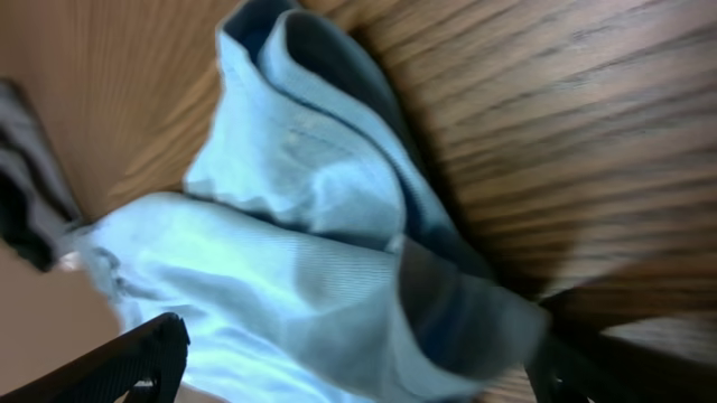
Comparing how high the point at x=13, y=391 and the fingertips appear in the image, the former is lower.
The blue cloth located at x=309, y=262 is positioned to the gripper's left.
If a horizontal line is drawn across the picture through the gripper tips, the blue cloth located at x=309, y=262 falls above it.
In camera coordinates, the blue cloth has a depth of 12.7 centimeters.
